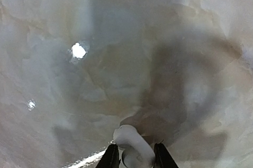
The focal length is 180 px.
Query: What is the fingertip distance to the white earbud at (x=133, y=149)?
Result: About 0.012 metres
